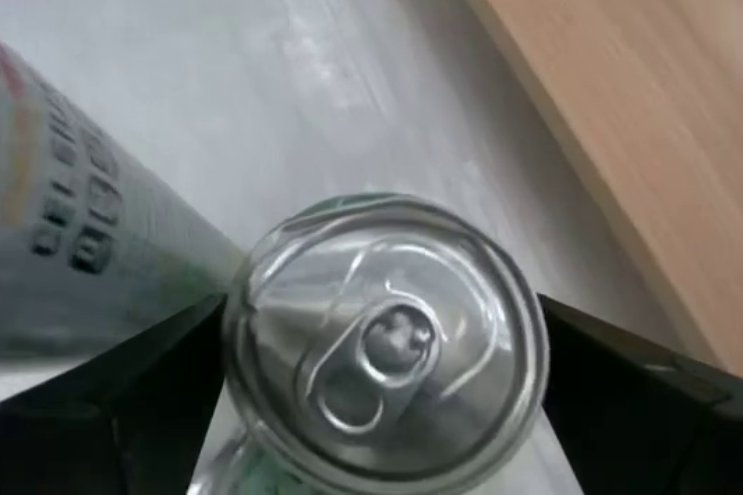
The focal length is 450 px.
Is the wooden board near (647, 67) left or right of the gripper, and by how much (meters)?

right 0.111 m

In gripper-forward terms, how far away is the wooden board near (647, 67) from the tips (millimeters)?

92 mm

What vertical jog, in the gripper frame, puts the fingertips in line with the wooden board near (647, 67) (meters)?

up 0.059 m

